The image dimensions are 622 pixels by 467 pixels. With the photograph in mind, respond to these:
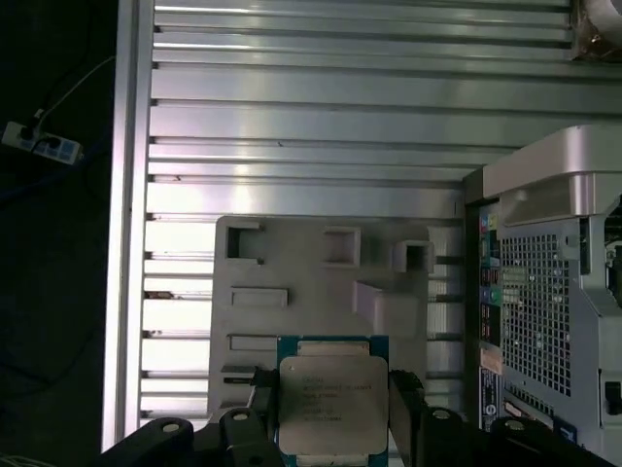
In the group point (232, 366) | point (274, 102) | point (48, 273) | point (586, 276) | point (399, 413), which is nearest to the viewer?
point (399, 413)

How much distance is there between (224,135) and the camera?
1.310ft

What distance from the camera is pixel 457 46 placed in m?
0.41

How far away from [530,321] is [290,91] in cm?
31.1

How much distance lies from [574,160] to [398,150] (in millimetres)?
186

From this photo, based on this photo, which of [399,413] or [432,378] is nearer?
[399,413]

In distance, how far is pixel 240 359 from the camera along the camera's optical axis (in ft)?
1.25

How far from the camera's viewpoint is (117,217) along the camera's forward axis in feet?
1.28

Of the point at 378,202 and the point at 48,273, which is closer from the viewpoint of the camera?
the point at 378,202

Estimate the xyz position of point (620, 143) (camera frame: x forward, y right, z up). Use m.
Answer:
(0.236, 0.193, 0.059)

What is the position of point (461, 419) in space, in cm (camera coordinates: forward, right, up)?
(10.9, 4.3, -5.2)

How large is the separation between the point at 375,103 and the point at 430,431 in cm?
36.1

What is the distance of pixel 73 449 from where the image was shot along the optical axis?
46.26 inches

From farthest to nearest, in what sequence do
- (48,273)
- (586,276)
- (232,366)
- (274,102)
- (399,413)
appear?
1. (48,273)
2. (274,102)
3. (232,366)
4. (586,276)
5. (399,413)

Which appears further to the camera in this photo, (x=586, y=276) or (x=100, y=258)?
(x=100, y=258)

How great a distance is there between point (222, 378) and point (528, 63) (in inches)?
18.03

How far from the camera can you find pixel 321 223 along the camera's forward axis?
0.39m

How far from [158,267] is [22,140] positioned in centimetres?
112.6

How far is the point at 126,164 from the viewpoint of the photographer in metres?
0.40

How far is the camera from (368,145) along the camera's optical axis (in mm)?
407

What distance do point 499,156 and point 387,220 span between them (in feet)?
0.46

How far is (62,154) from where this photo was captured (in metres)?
1.19

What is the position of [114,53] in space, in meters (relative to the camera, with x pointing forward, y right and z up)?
(1.226, -0.628, 0.599)
